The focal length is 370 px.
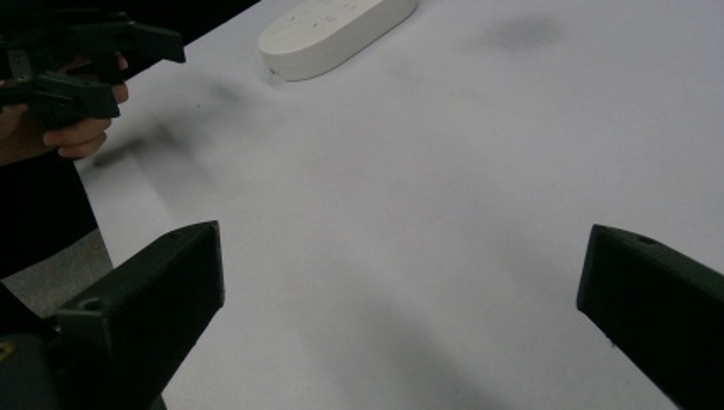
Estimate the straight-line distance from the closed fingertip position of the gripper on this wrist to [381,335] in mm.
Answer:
82

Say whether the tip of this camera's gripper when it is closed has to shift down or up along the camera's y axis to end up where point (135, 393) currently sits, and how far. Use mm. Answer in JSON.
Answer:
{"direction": "down", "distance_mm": 25}

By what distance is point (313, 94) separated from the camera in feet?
1.09

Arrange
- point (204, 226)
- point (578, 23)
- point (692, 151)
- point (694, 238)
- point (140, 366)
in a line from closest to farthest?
point (140, 366) → point (204, 226) → point (694, 238) → point (692, 151) → point (578, 23)

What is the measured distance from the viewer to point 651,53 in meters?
0.24

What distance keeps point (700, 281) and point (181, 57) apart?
35.6cm

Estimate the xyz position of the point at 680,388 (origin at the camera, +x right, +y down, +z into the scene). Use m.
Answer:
(0.059, 0.034, 0.068)

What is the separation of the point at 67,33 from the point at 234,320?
0.850ft

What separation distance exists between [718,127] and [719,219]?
6.0 cm

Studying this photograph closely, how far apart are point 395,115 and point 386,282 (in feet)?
0.45

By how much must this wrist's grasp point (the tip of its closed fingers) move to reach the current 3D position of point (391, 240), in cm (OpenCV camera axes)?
(0.8, 1.3, 9.3)

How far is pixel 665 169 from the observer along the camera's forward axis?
0.18m

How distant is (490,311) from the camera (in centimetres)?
16.5

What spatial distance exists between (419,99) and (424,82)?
0.070 ft

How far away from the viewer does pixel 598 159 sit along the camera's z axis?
0.647ft

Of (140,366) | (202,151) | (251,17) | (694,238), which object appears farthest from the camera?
(251,17)

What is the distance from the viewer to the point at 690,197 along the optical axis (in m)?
0.17

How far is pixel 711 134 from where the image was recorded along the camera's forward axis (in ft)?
0.61

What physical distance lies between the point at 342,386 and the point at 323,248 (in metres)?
0.08

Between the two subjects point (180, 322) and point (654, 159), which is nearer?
point (180, 322)

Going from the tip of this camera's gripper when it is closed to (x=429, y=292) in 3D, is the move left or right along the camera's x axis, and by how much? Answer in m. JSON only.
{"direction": "right", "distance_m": 0.024}

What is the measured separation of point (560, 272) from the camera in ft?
0.54

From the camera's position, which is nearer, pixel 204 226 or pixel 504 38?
pixel 204 226

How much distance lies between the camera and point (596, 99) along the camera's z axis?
0.23 metres

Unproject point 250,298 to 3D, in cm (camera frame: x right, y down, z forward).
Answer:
(-6.3, 5.3, 21.0)

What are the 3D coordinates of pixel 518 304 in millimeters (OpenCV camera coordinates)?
(69, 44, 163)
